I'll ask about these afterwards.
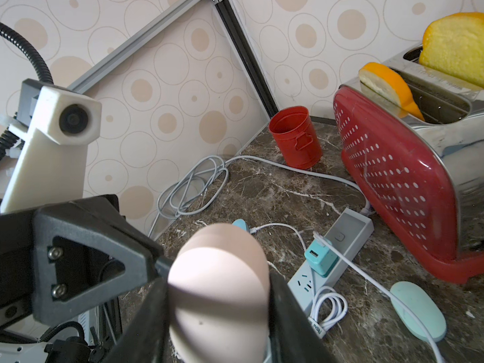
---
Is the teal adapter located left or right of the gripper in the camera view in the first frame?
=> Right
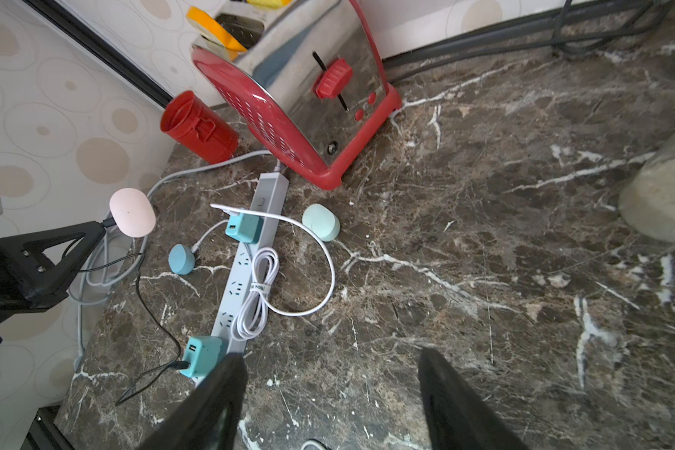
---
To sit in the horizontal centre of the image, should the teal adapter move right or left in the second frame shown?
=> Right
